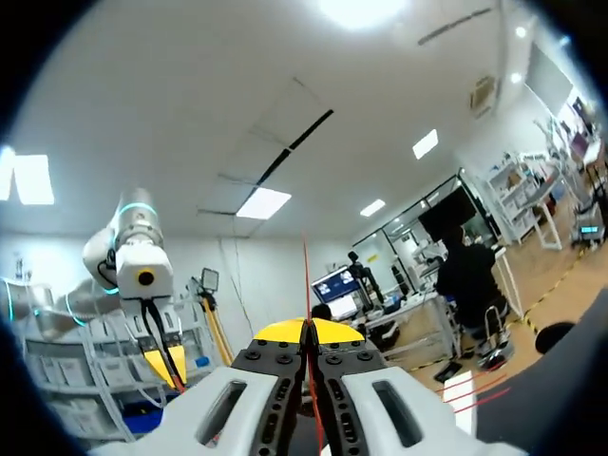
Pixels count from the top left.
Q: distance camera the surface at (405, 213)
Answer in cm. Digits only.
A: 544.9
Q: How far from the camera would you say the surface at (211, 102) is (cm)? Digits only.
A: 111.1
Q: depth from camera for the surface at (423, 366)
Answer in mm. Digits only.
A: 1492
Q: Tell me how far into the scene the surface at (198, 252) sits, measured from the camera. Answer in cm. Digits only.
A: 247.0
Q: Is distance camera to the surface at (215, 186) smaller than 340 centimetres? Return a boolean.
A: true
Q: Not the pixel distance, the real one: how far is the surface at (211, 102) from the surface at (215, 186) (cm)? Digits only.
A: 100.0
